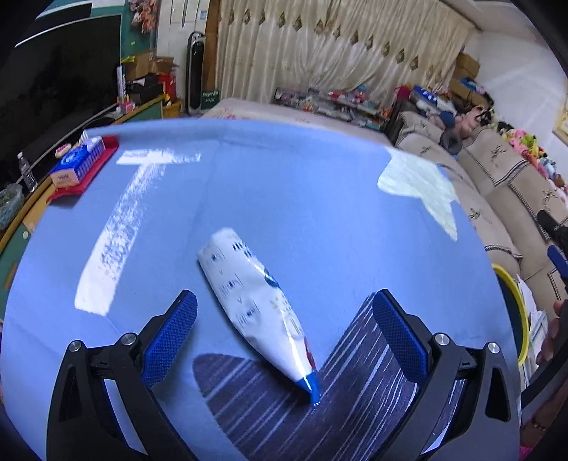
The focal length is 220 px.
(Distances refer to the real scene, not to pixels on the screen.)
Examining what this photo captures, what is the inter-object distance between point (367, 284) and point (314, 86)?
2.77 metres

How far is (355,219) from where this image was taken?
0.20 meters

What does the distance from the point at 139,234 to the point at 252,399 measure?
140 millimetres

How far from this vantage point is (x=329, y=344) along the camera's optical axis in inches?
4.74

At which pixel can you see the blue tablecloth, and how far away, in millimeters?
(284, 184), 208 millimeters

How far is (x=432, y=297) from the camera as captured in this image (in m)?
0.15

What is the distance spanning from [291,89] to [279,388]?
273.8 centimetres

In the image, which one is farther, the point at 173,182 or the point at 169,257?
the point at 173,182

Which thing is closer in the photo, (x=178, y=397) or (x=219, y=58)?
(x=178, y=397)

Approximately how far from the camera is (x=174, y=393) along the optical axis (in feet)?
0.28

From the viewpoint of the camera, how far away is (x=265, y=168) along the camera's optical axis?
219 millimetres

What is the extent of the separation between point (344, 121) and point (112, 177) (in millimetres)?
2385

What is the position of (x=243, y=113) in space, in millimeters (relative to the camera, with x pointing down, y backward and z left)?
(-1098, -1758, 347)

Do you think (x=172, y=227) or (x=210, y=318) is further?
(x=172, y=227)

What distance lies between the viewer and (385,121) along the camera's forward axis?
2.08 m

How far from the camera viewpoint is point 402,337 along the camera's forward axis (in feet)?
0.24

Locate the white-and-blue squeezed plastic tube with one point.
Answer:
[256, 301]

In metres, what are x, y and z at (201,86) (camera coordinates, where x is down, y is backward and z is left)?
(-1.610, -1.866, 0.870)

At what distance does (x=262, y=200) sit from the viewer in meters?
0.19
